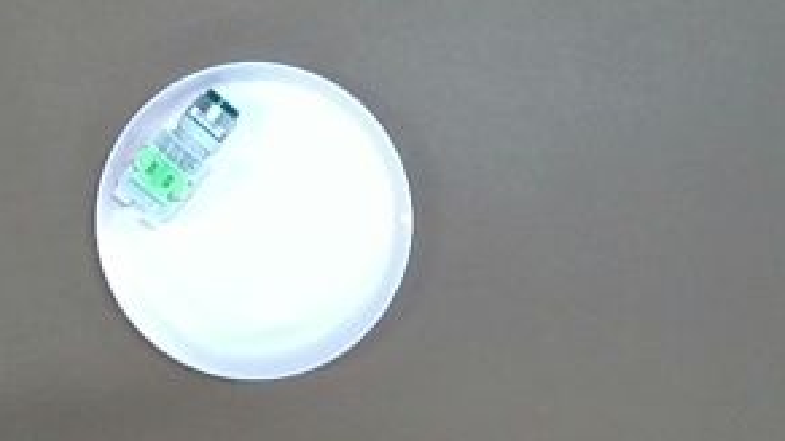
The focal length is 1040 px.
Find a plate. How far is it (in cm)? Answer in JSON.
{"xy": [305, 267], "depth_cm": 62.1}
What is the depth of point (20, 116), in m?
0.618
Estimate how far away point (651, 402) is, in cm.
63.0
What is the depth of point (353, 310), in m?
0.619
